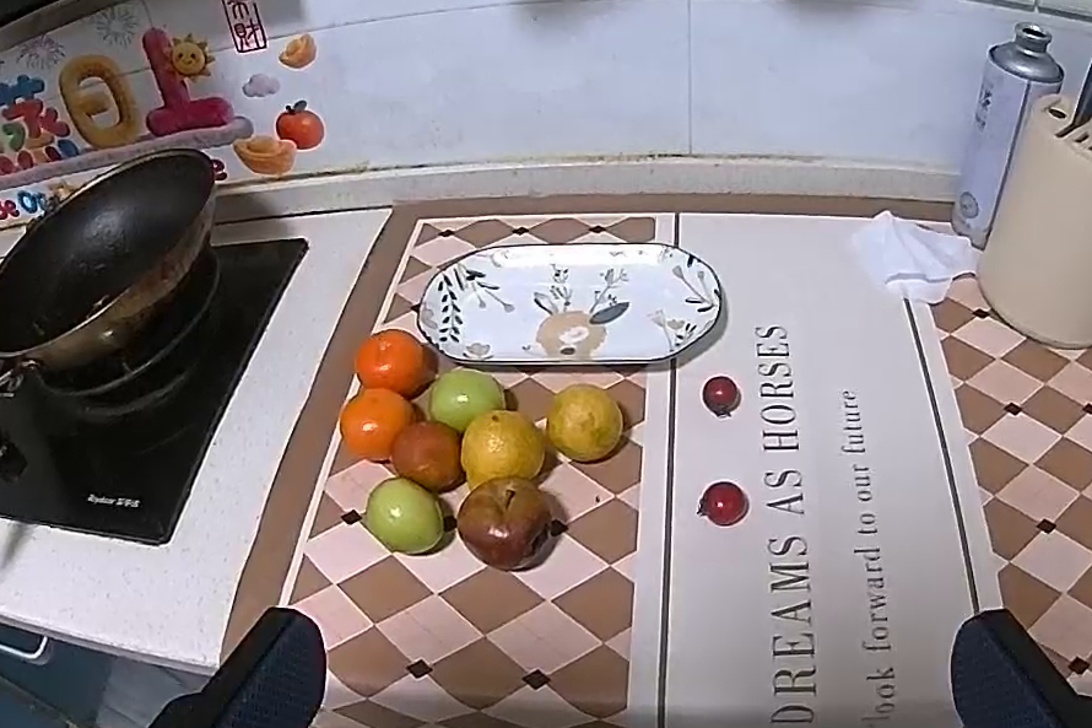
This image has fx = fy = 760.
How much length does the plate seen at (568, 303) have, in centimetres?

28.2 centimetres.

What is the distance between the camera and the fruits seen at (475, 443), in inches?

21.6 inches.

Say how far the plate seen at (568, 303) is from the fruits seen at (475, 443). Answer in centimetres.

20.2 centimetres.

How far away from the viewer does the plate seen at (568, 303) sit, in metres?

0.700 metres.

